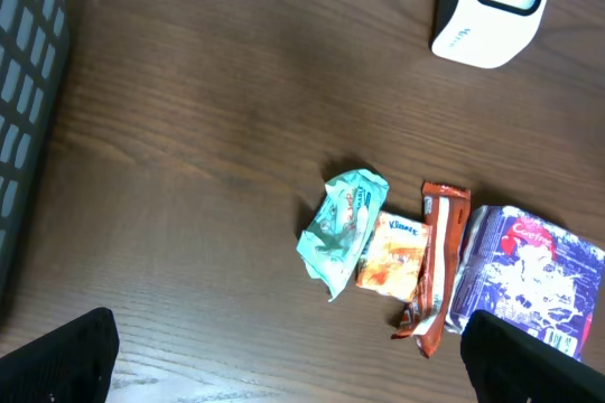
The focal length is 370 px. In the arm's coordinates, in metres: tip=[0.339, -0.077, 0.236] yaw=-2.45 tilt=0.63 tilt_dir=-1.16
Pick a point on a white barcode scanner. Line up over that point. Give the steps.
White barcode scanner: pixel (484, 28)
Spot straight below the gripper: (232, 277)
Offset right in the picture: about 0.225 m
Offset up in the picture: about 0.237 m
Picture right, in the arm's axes = (cos(yaw), sin(yaw)) = (cos(-2.45), sin(-2.45)) = (-0.770, -0.638)
Picture up, in the arm's axes = (-sin(yaw), cos(yaw)) = (0.638, -0.770)
Move = offset right * picture right + offset up * picture up = 0.225 * (-0.770, -0.638) + 0.237 * (0.638, -0.770) = (-0.022, -0.326) m
New position = tip + move = (0.339, -0.077) + (-0.022, -0.326) = (0.317, -0.403) m
Length of the move = sqrt((-0.022)^2 + (-0.326)^2) = 0.327 m
Lined up before moving (within 0.02 m)? 0.327 >= 0.02, so no
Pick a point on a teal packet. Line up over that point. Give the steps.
Teal packet: pixel (335, 236)
Spot straight below the gripper: (232, 277)
Offset right in the picture: about 0.085 m
Offset up in the picture: about 0.038 m
Picture right, in the arm's axes = (cos(yaw), sin(yaw)) = (cos(-2.45), sin(-2.45)) = (-0.770, -0.638)
Picture up, in the arm's axes = (-sin(yaw), cos(yaw)) = (0.638, -0.770)
Move = offset right * picture right + offset up * picture up = 0.085 * (-0.770, -0.638) + 0.038 * (0.638, -0.770) = (-0.041, -0.083) m
New position = tip + move = (0.339, -0.077) + (-0.041, -0.083) = (0.298, -0.160) m
Length of the move = sqrt((-0.041)^2 + (-0.083)^2) = 0.093 m
Lined up before moving (within 0.02 m)? 0.093 >= 0.02, so no
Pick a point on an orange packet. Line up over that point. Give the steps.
Orange packet: pixel (447, 200)
Spot straight below the gripper: (232, 277)
Offset right in the picture: about 0.204 m
Offset up in the picture: about 0.076 m
Picture right, in the arm's axes = (cos(yaw), sin(yaw)) = (cos(-2.45), sin(-2.45)) = (-0.770, -0.638)
Picture up, in the arm's axes = (-sin(yaw), cos(yaw)) = (0.638, -0.770)
Move = offset right * picture right + offset up * picture up = 0.204 * (-0.770, -0.638) + 0.076 * (0.638, -0.770) = (-0.109, -0.189) m
New position = tip + move = (0.339, -0.077) + (-0.109, -0.189) = (0.230, -0.266) m
Length of the move = sqrt((-0.109)^2 + (-0.189)^2) = 0.218 m
Lined up before moving (within 0.02 m)? 0.218 >= 0.02, so no
